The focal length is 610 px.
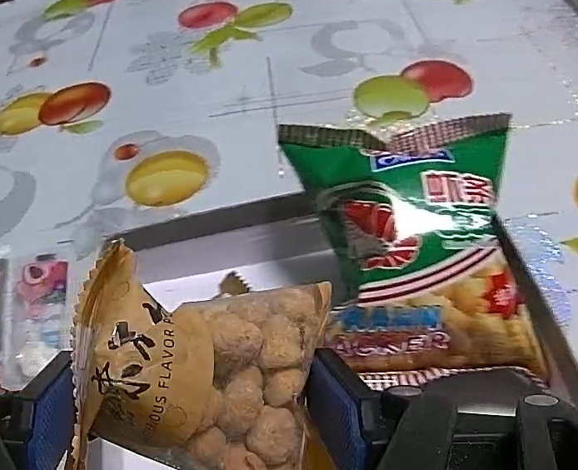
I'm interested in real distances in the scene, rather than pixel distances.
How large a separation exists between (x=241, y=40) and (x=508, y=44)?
0.222 m

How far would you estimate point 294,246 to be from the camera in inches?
12.93

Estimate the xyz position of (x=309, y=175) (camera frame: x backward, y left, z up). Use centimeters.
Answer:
(-27.9, -0.9, 2.7)

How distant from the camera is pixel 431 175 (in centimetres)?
24.7

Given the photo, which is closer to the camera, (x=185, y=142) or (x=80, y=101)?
(x=185, y=142)

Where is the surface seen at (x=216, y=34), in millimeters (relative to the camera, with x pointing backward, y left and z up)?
(-522, 61, 175)

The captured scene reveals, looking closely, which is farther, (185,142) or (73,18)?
(73,18)

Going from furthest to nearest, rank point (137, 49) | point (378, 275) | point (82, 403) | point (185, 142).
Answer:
point (137, 49), point (185, 142), point (378, 275), point (82, 403)

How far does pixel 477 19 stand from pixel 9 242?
0.409 metres

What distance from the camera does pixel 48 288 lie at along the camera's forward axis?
33.1cm

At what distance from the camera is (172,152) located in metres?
0.413

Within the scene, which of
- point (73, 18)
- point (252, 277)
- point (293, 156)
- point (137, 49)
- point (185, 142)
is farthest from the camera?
point (73, 18)

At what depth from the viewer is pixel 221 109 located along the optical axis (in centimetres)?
44.0

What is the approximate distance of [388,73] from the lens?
1.478 ft

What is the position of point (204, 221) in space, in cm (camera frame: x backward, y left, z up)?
(-31.5, 4.3, 0.7)

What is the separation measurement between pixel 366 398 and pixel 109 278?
66 mm

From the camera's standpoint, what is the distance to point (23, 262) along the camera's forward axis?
35.0 centimetres

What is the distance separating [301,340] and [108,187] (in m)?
0.280

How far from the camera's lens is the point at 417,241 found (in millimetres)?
233

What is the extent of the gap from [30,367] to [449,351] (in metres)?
0.201

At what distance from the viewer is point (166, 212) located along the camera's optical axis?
0.372 metres

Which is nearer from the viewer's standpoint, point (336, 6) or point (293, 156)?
point (293, 156)

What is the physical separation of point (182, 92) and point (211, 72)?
0.099 ft
